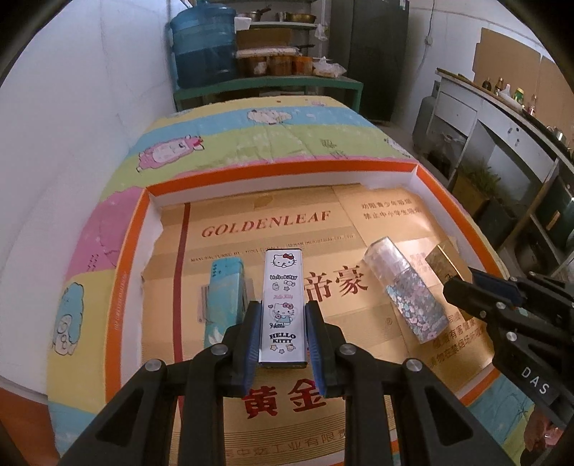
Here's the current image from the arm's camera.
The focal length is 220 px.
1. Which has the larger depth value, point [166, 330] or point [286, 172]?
point [286, 172]
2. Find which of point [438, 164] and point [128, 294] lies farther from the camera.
point [438, 164]
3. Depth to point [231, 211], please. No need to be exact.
20 cm
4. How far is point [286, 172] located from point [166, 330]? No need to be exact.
17 cm
